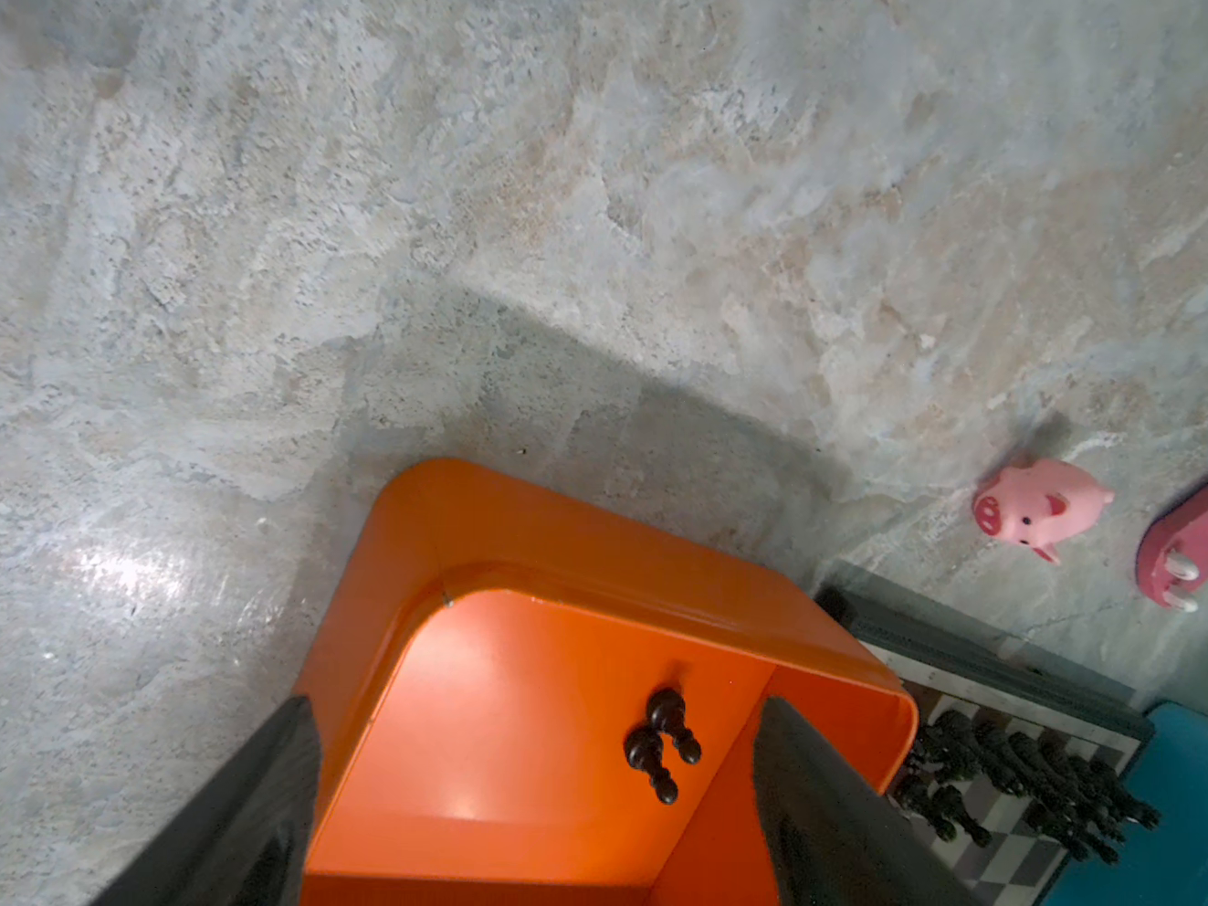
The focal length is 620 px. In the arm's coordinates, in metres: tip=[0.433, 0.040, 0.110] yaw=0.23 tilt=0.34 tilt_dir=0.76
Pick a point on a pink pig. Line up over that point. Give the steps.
Pink pig: pixel (1036, 504)
Where the gripper would land: (458, 533)
Offset right in the picture ≈ 0.245 m
Offset up in the picture ≈ -0.046 m, ignoring height (the point only appears above the landing spot because of the viewpoint)
Picture right, in the arm's axes = (cos(yaw), sin(yaw)) = (cos(0.23), sin(0.23)) = (0.974, 0.228)
Picture up, in the arm's axes = (-sin(yaw), cos(yaw)) = (-0.228, 0.974)
Move = offset right × picture right + offset up × picture up = 0.245 × (0.974, 0.228) + (-0.046) × (-0.228, 0.974) = (0.249, 0.011) m
Target = tip + move = (0.433, 0.040) + (0.249, 0.011) = (0.682, 0.051) m
Distance to move = √(0.249² + 0.011²) = 0.249 m
Lined up already (within 0.02 m)? 0.249 ≥ 0.02, so no
